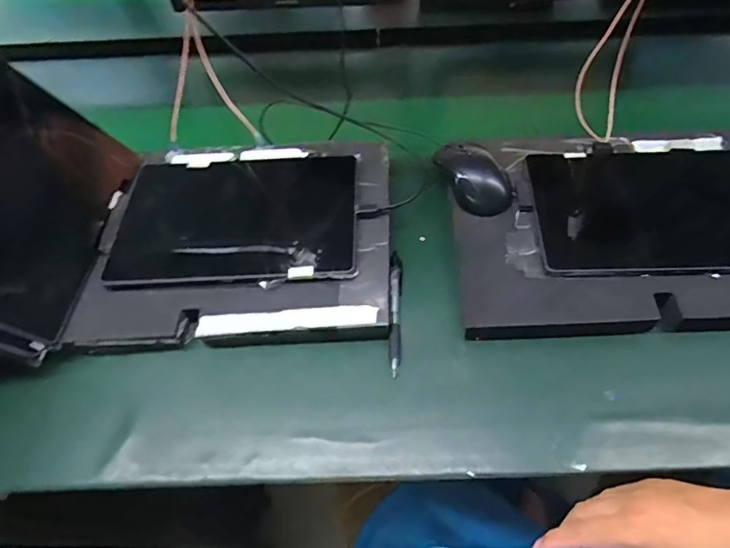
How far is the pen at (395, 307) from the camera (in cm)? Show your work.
Opposite edges: (396, 252), (394, 379)
True size across the line of sight ≈ 12.9 cm
Size in the image = √((396 - 394)² + (379 - 252)²) = 127 px
Focal length ≈ 490 px
Depth = focal length × true size / size in the image = 490 × 12.9 / 127 = 49.8 cm
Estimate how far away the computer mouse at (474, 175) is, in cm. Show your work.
Opposite edges: (454, 143), (495, 216)
True size across the line of sight ≈ 9.6 cm
Size in the image = √((495 - 454)² + (216 - 143)²) = 84 px
Depth = focal length × true size / size in the image = 490 × 9.6 / 84 = 56.0 cm
